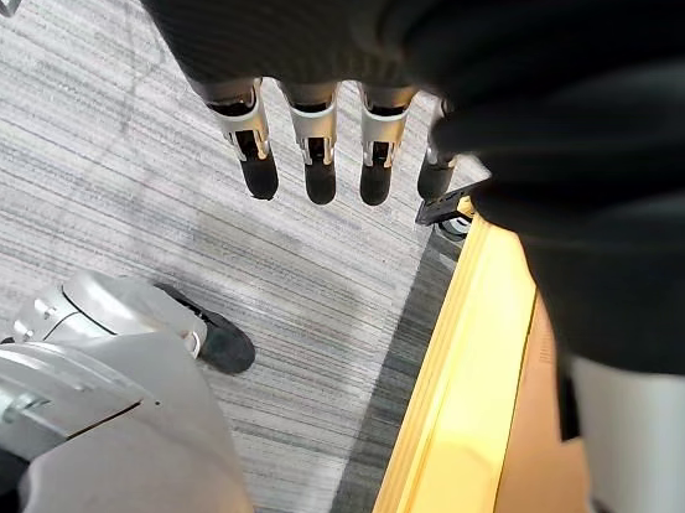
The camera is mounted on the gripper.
**Not the pixel distance, the real one: how far is the point at (354, 258) from the point at (456, 412)?**
297 millimetres.

**For this image, determine the depth of the point at (94, 377).**
131 millimetres.

**What margin of depth does the point at (354, 258) have over the point at (87, 135)?**
157 millimetres.

**what depth is the point at (261, 177) at**
185 millimetres.

**Estimate, in the real 3D scene, the distance from the point at (91, 397) to the point at (528, 399).**
550 millimetres.

**Which of the point at (91, 397) or the point at (528, 399) is the shorter distance from the camera?**
The point at (91, 397).

**Judge whether the point at (456, 412) lies more than 1000 millimetres away from the camera. Return a boolean.**
False

